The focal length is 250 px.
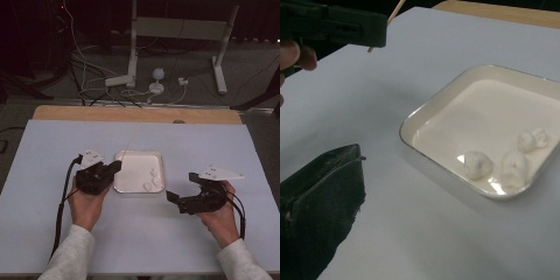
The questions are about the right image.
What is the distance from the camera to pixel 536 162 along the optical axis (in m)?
0.209

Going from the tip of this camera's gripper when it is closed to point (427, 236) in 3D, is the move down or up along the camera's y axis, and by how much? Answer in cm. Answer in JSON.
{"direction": "down", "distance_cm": 6.9}

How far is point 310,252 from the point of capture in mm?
65

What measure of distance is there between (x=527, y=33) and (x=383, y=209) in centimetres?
32.9

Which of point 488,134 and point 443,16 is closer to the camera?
point 488,134

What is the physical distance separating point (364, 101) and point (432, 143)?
0.477 feet

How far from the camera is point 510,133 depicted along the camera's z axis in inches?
9.49

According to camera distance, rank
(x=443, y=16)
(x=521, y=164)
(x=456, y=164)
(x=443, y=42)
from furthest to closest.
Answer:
(x=443, y=16), (x=443, y=42), (x=456, y=164), (x=521, y=164)

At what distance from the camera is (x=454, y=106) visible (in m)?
0.298

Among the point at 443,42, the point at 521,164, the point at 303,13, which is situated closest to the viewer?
the point at 303,13

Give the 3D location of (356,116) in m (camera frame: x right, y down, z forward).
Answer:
(-0.081, -0.031, 0.348)

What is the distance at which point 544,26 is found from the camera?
0.405 m

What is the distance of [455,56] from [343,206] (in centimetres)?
34.4

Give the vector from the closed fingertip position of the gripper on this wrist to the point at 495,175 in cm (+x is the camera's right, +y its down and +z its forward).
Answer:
(3.9, 2.5, 10.4)

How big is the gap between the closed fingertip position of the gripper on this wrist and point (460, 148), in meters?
0.140

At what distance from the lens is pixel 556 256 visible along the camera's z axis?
15.8cm

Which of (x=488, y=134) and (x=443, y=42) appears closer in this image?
(x=488, y=134)

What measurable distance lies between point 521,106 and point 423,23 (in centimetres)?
33.2

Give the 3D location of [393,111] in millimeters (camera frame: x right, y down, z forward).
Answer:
(-31, -36, 330)

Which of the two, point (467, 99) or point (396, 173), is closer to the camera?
point (396, 173)

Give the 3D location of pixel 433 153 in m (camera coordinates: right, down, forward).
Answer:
(0.014, 0.014, 0.257)

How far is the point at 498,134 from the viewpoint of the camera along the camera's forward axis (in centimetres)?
24.5

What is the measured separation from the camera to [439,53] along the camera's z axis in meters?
0.403

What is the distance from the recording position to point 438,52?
409 mm

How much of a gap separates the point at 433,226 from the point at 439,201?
0.023 meters

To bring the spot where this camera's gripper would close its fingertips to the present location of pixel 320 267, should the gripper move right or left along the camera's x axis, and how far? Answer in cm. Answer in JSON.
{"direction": "left", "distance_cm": 5.2}

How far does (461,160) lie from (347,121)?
6.89 inches
